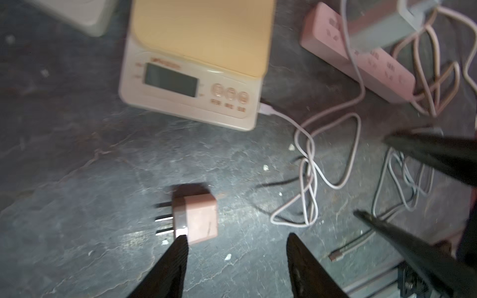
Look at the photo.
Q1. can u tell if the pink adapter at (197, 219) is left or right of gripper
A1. left

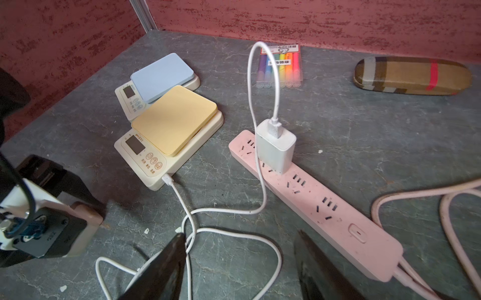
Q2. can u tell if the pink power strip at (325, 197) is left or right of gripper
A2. right

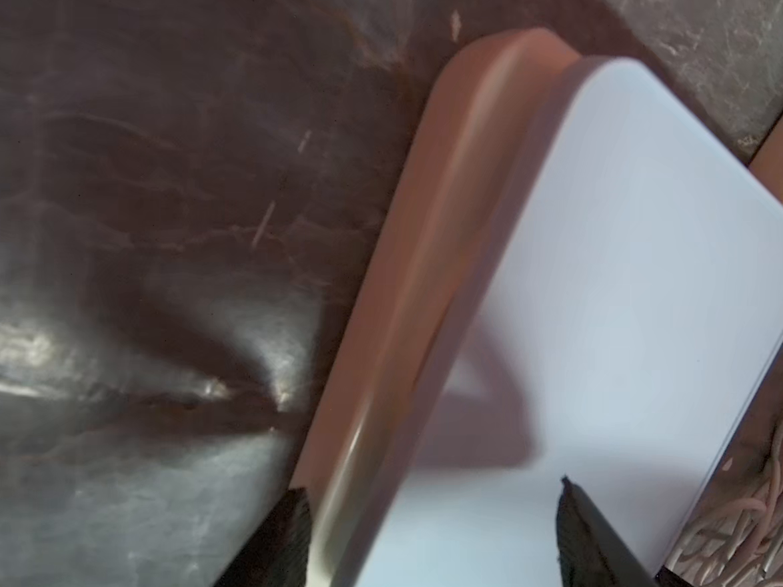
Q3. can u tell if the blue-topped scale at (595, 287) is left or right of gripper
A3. right

